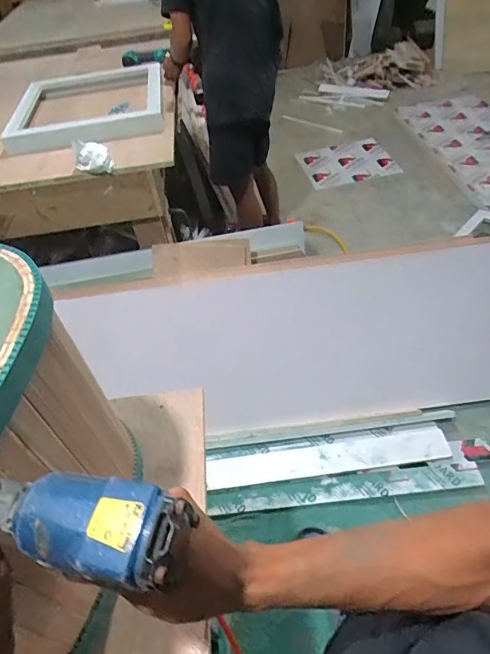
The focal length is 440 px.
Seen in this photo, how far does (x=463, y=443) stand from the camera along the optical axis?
145.3 centimetres

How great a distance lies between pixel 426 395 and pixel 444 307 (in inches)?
21.00

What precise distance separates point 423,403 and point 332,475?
0.830 m

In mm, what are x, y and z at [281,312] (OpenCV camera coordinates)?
(146, -58, 1743)

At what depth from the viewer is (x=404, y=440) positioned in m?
1.476

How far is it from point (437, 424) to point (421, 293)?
1.541ft

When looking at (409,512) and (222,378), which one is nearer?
(409,512)

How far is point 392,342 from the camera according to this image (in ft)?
6.038

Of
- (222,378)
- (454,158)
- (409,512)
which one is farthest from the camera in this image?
(454,158)

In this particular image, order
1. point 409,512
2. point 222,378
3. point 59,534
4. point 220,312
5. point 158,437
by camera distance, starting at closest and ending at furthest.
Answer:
point 59,534 → point 158,437 → point 409,512 → point 220,312 → point 222,378

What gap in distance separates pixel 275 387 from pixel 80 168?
46.52 inches

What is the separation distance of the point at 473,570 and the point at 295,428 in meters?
1.199

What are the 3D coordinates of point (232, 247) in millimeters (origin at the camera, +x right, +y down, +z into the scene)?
(-45, -277, 1531)

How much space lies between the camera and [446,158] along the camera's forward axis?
8.259 ft

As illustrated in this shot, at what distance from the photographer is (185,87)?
246.5cm

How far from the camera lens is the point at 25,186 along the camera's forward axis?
1435 mm

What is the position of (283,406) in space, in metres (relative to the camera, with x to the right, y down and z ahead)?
(0.179, 0.366, 2.042)

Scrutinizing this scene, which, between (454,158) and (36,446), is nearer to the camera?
(36,446)

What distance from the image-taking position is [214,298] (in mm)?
1658

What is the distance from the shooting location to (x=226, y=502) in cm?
141.6

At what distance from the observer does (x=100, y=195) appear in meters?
1.446

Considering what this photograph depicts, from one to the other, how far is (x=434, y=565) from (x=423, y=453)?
120.1 cm

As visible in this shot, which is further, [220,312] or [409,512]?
[220,312]
